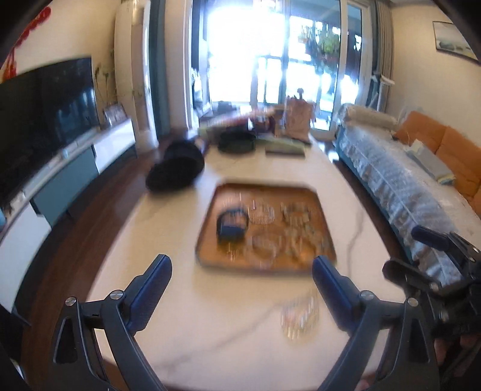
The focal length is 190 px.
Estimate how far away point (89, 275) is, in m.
0.655
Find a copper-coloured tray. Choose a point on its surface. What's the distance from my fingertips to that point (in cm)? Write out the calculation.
Where the fingertips would meet: pixel (241, 252), depth: about 13.1 cm
Copper-coloured tray: pixel (210, 237), depth: about 34.9 cm
Ahead = object depth - fingertip depth = 34.9 - 13.1 = 21.8 cm
Right of the fingertips: about -5.9 cm
Down from the fingertips: about 3.0 cm
Total distance = sqrt(ahead^2 + right^2 + down^2) = sqrt(21.8^2 + (-5.9)^2 + 3.0^2) = 22.8 cm
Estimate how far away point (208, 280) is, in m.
0.280
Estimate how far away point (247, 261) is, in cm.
30.9
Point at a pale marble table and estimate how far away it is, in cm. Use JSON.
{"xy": [187, 325], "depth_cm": 21.7}
